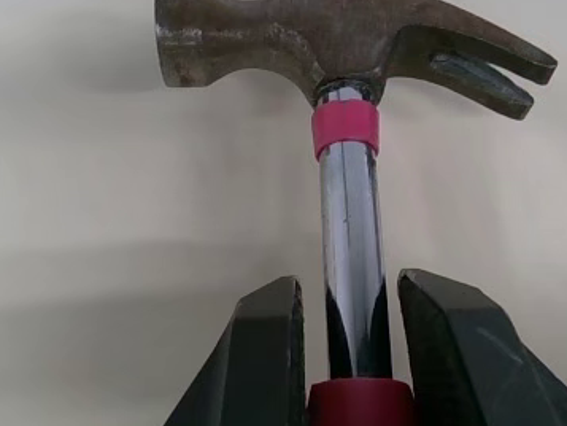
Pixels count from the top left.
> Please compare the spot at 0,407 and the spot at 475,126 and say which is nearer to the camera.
the spot at 0,407
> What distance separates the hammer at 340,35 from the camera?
11.3 cm
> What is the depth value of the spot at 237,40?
11.6 cm
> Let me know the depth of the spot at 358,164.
10.3 cm
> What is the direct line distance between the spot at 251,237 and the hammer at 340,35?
4.2 cm
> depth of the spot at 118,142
13.3 cm
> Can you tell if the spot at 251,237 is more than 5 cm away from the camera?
yes
